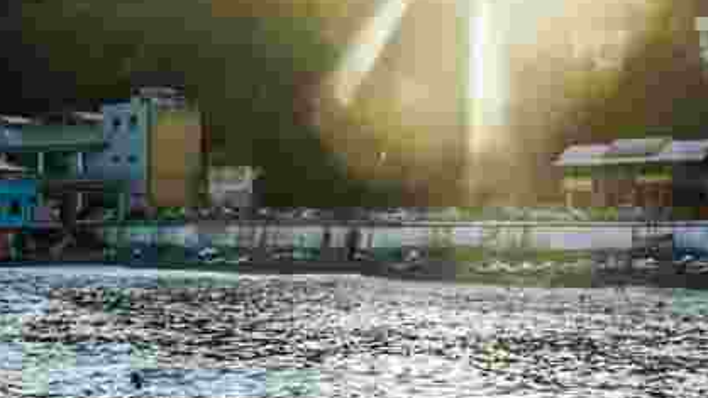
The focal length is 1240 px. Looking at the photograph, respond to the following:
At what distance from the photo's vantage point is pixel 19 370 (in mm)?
31824

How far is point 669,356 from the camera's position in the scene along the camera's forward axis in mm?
34215

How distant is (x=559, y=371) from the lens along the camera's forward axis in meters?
30.8

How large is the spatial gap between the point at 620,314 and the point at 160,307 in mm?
19905

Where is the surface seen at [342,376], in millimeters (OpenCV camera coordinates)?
(-264, 4322, 29986)

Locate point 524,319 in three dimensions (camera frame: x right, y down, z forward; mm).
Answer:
(6623, 4690, 48067)

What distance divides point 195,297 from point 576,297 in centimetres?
1893

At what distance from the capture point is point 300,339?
3970 centimetres

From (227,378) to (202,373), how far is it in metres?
1.25

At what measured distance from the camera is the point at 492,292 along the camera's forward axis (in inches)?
2612

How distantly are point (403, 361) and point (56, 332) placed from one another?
575 inches

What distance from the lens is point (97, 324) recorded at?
4571 centimetres

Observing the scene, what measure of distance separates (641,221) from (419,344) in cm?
4013

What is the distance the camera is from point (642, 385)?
27.9 m

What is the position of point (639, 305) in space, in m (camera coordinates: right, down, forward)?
(12.66, 4.75, 54.75)

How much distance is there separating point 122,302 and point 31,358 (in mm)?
23680

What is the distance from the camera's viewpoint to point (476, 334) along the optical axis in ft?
137

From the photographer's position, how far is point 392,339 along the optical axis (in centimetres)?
3987
